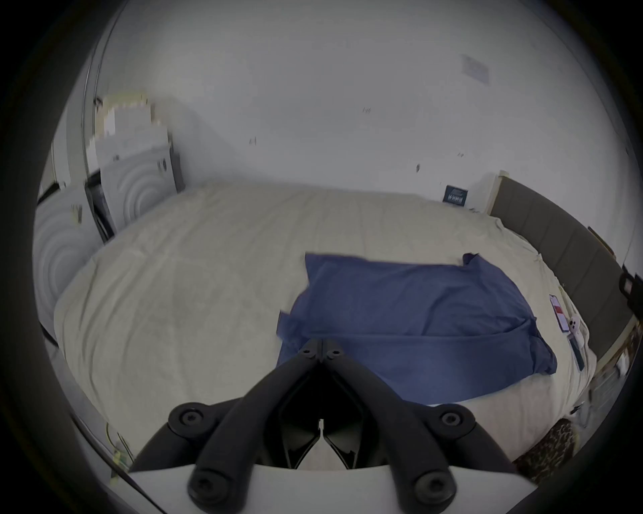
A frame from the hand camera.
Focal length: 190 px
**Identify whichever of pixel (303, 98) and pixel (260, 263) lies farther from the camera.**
pixel (303, 98)

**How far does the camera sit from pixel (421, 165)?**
922mm

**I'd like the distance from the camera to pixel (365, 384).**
64mm

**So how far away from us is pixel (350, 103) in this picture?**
776mm

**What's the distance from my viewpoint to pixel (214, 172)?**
1059mm

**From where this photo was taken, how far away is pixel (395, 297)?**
362mm

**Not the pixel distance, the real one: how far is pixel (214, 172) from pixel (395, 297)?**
1292mm

